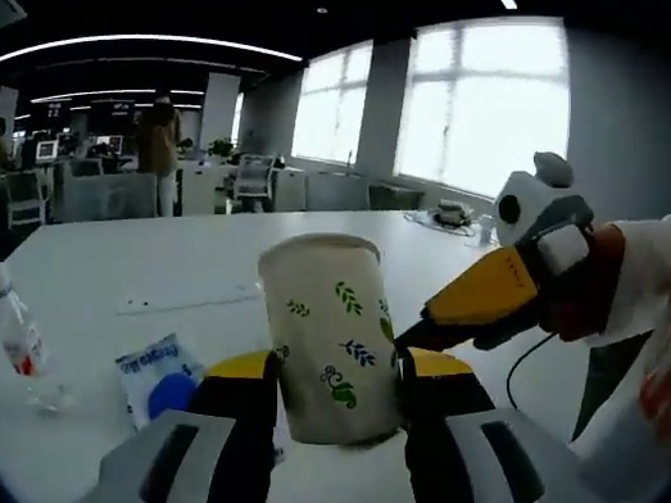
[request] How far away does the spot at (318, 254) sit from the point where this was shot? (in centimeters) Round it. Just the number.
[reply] 10
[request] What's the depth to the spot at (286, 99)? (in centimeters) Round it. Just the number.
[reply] 435
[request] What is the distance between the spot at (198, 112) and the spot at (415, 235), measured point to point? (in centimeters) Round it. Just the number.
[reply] 569
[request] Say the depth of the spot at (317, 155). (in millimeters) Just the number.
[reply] 3807
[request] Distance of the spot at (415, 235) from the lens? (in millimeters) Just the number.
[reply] 1103
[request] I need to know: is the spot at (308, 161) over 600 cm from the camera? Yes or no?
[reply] No
